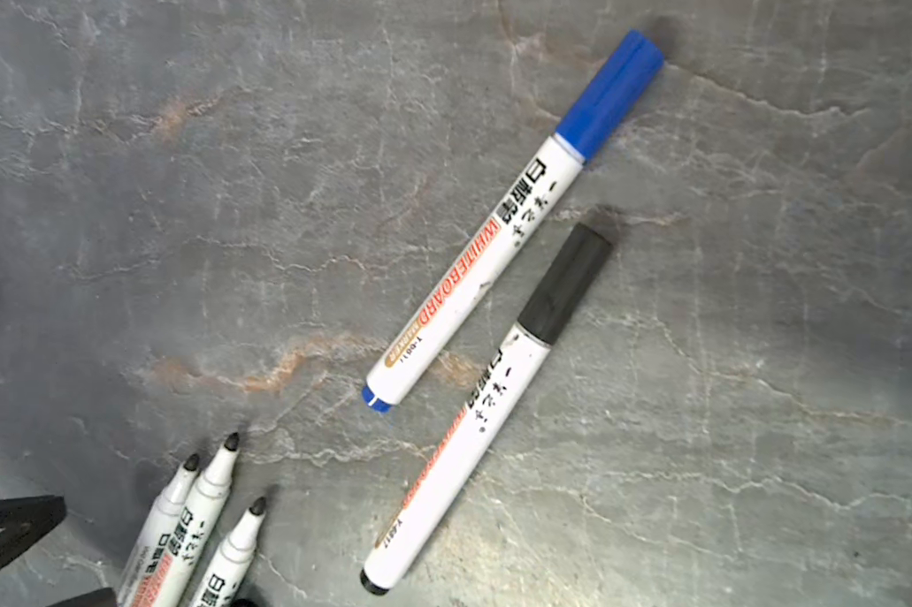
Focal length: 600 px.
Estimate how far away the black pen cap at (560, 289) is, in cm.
16.7
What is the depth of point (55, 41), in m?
0.278
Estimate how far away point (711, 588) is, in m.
0.174
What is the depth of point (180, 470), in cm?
24.2
